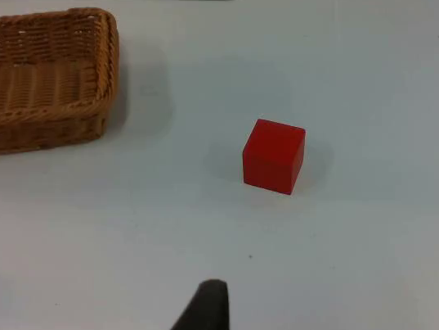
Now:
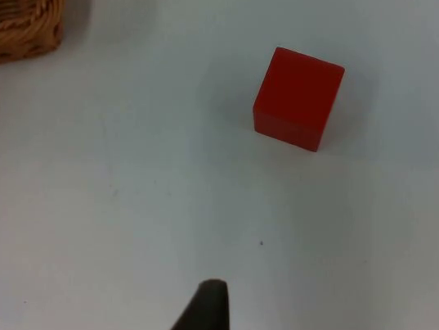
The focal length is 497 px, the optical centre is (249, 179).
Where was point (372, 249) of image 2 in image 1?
[338, 257]
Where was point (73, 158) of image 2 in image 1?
[106, 204]
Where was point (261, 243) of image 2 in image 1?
[251, 257]
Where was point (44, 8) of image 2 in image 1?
[102, 95]
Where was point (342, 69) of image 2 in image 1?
[304, 130]
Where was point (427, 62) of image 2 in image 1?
[367, 140]
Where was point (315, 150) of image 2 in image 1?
[290, 193]
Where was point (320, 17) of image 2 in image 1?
[289, 117]
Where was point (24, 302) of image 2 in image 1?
[57, 304]
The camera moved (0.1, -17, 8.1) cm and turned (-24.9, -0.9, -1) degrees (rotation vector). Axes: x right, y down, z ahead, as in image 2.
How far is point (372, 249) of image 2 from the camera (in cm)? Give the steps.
In image 1: (338, 257)
Lens distortion: small
Corrected for the turn = (338, 257) rotated by (24.9, 0.9, 1) degrees = (349, 38)
Disparity in y = 38 − 249 = -211 px
Pixels from centre = 38 − 179 = -141 px
Depth = (focal length × move down − pixels from centre × move ahead) / disparity = (497 × (-17) − (-141) × 8.1) / (-211) = (-8449 − (-1142.1)) / (-211) = -7306.9 / (-211) = 34.6 cm
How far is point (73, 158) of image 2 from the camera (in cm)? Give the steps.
In image 1: (106, 204)
Lens distortion: small
Corrected for the turn = (106, 204) rotated by (24.9, 0.9, 1) degrees = (105, -24)
Disparity in y = -24 − 158 = -182 px
Pixels from centre = -24 − 179 = -203 px
Depth = (focal length × move down − pixels from centre × move ahead) / disparity = (497 × (-17) − (-203) × 8.1) / (-182) = (-8449 − (-1644.3)) / (-182) = -6804.7 / (-182) = 37.4 cm
